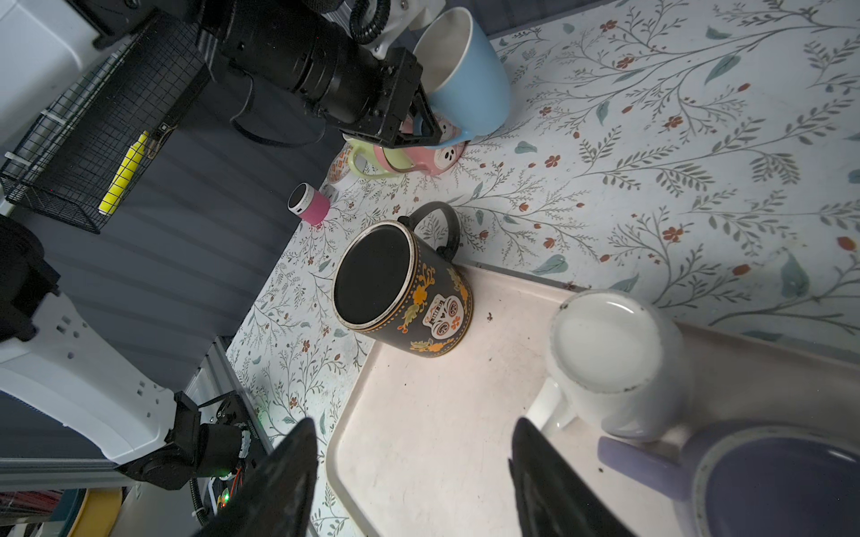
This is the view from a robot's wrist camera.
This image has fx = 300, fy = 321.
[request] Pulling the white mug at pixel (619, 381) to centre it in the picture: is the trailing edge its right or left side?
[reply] right
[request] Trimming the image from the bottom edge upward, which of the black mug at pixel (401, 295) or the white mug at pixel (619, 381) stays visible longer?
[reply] the black mug
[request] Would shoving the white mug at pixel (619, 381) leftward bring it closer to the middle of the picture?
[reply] yes
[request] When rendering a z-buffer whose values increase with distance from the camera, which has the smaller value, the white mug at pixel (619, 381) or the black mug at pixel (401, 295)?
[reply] the white mug
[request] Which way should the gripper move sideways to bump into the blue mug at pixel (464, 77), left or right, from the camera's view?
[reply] right
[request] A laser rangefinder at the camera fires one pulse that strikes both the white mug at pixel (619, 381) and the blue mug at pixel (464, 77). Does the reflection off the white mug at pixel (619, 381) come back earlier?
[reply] yes
